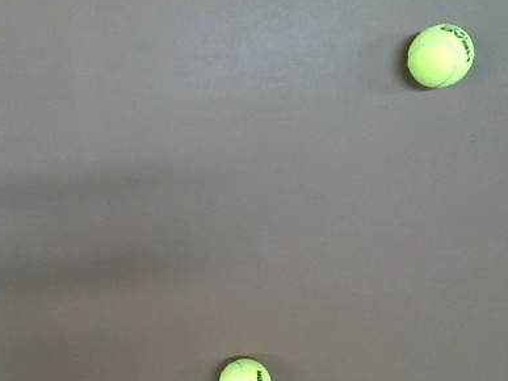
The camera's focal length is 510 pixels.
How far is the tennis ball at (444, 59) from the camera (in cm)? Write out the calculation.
Real size: about 6.2 cm
Edge pixels: (419, 35), (461, 76)
Size in the image = sqrt((461 - 419)^2 + (76 - 35)^2) = 59 px
Depth = focal length * real size / size in the image = 510 * 6.2 / 59 = 53.6 cm
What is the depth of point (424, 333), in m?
0.659
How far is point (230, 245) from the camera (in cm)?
62.9
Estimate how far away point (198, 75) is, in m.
0.580
